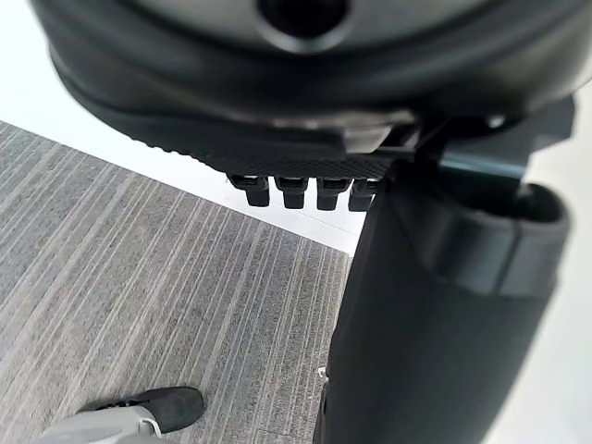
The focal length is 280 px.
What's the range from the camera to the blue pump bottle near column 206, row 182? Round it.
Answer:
Not in the image.
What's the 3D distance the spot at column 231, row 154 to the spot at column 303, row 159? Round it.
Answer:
Roughly 2 cm.
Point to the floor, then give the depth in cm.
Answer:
column 140, row 278, 57 cm
